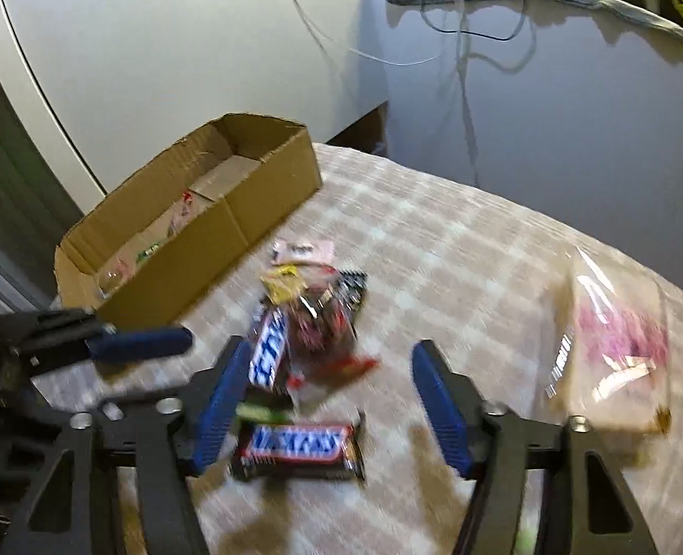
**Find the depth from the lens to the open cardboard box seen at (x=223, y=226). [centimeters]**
Depth: 22.8 cm.

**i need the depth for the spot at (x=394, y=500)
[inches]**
Close to 5.3 in.

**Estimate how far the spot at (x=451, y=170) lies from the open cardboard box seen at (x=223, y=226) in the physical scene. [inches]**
The distance is about 25.4 in.

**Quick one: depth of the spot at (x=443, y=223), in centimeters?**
Close to 24.0 cm.

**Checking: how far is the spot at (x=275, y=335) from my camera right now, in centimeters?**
Roughly 18.9 cm from the viewpoint.

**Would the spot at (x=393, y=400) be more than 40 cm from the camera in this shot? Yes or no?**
No.

